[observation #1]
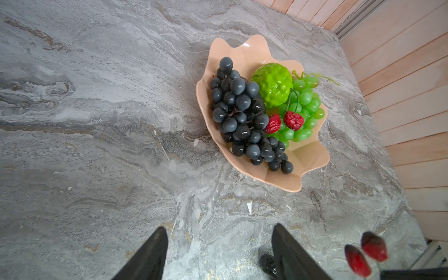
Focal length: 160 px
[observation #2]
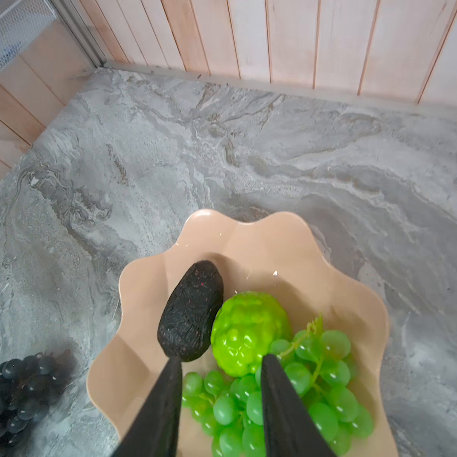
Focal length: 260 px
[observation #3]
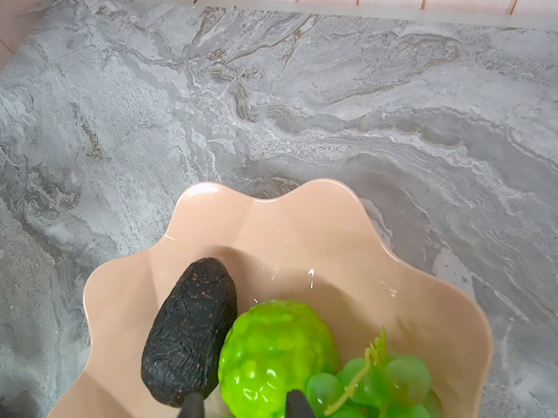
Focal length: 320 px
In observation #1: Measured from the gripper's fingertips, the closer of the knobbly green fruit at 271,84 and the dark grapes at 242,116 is the dark grapes.
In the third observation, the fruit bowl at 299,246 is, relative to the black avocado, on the right.
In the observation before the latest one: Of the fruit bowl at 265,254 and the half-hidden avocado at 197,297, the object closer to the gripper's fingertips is the half-hidden avocado.
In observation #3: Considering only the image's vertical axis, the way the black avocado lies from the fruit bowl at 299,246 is down.
